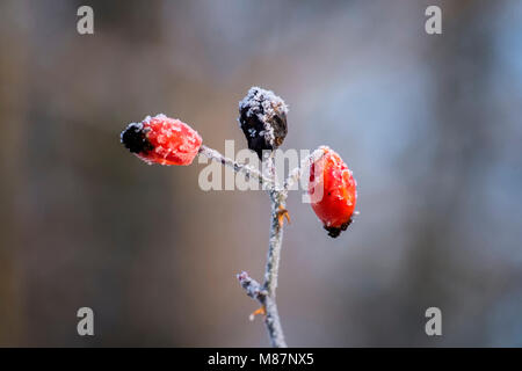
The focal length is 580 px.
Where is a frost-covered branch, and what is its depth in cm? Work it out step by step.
Position in the image: (237, 166)
Edge pixels: (200, 147), (273, 184)
Apparent span = sqrt((273 - 200)^2 + (184 - 147)^2) = 82 px
Real span ≈ 1.8 cm
Depth = focal length * real span / apparent span = 580 * 1.8 / 82 = 12.7 cm
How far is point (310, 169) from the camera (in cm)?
13.7
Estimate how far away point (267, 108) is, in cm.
12.6
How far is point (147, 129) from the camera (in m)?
0.126
